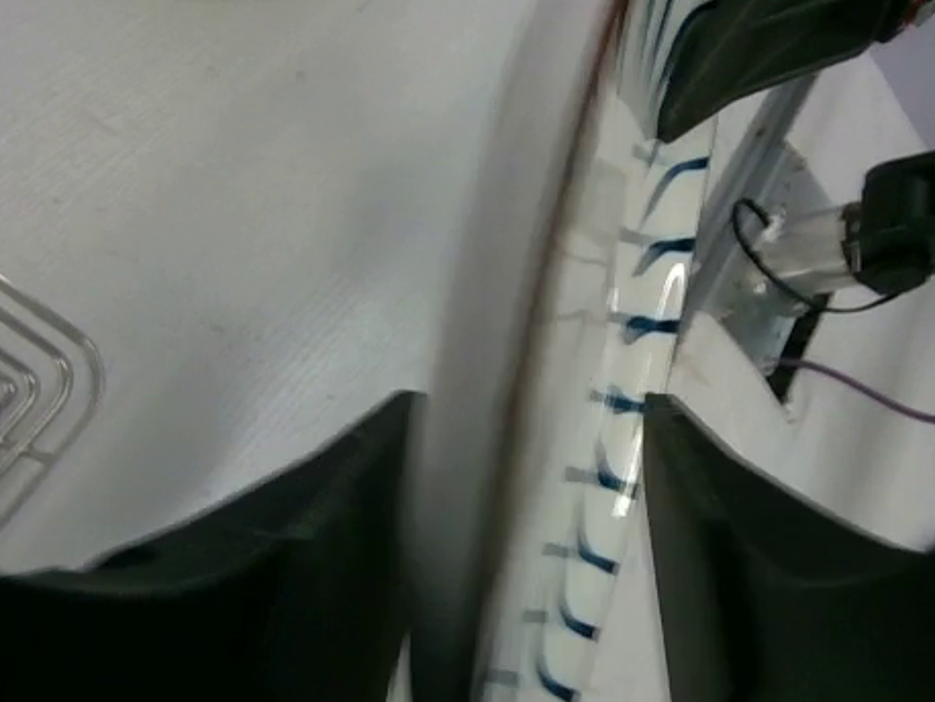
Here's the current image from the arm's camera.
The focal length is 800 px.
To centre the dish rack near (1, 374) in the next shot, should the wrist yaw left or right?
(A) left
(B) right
A

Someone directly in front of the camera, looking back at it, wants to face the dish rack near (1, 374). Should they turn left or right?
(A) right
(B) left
A

